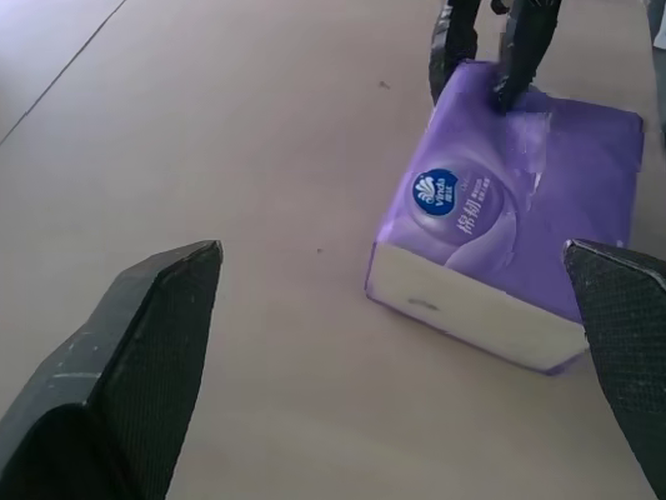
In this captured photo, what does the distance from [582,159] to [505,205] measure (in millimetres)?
43

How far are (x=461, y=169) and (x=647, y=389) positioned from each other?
11.8 cm

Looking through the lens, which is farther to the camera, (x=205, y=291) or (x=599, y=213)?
(x=599, y=213)

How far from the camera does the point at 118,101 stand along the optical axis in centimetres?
29.3

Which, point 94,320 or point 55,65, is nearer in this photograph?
point 94,320

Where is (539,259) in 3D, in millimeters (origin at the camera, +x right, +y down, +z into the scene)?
(70, 3, 165)

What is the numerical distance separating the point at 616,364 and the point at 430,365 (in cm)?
12.4

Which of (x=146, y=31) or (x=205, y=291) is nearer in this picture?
(x=205, y=291)

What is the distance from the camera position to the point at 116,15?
34.4cm

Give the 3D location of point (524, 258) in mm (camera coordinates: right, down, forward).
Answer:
(65, 3, 165)

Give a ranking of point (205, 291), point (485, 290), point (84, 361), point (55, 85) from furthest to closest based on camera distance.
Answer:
1. point (55, 85)
2. point (485, 290)
3. point (205, 291)
4. point (84, 361)

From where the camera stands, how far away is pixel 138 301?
0.070 m

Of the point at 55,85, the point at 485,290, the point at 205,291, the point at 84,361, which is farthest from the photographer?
the point at 55,85

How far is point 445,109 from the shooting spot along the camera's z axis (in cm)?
20.2

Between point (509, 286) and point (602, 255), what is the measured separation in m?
0.075

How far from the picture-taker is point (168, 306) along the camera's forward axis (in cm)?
7.5

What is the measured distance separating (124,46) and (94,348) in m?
0.316

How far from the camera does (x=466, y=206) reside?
173 millimetres

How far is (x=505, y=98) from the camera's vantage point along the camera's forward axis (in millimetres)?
205

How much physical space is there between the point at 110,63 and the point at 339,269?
21.2 centimetres

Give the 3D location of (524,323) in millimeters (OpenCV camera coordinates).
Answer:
(67, 26, 171)

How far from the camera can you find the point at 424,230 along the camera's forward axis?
6.69 inches

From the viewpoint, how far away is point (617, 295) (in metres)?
0.082
